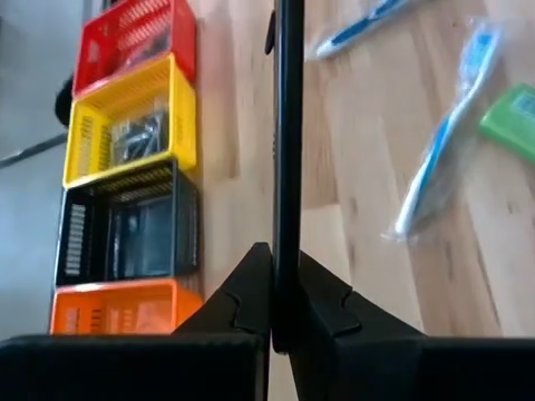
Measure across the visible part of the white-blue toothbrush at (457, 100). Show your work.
True size ≈ 17.0 cm
Opposite edges: (393, 230), (496, 25)
Apparent size = √((496 − 393)² + (230 − 25)²) = 229 px
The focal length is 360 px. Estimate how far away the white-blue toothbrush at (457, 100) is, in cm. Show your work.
Depth = focal length × true size ÷ apparent size = 360 × 17.0 ÷ 229 = 26.7 cm
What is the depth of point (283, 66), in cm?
7.2
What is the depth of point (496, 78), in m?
0.259
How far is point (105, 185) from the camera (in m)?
0.378
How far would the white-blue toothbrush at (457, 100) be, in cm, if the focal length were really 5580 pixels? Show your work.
Depth = focal length × true size ÷ apparent size = 5580 × 17.0 ÷ 229 = 414.2 cm
